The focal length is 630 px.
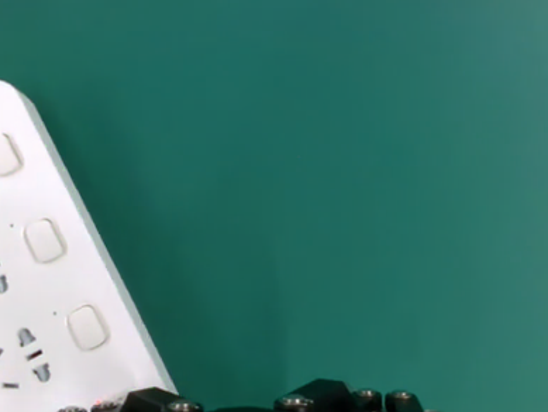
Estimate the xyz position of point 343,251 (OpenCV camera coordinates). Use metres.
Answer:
(0.027, 0.018, 0.250)

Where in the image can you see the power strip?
(0, 268)

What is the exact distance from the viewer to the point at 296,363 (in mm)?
248

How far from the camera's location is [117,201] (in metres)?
0.25

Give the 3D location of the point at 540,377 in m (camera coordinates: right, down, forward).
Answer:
(0.103, 0.066, 0.250)

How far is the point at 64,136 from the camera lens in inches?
9.84

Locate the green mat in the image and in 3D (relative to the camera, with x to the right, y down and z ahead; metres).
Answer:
[424, 175], at (0.059, -0.012, 0.253)

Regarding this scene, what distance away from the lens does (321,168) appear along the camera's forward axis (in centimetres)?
25.1

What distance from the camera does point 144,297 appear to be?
0.812ft

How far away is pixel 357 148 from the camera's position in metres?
0.25

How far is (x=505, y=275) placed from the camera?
0.25 metres

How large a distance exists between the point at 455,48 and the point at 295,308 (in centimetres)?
12.0

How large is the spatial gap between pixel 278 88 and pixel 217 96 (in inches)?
0.95

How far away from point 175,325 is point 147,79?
0.320 feet

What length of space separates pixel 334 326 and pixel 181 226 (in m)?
0.07

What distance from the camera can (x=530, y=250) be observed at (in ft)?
0.83
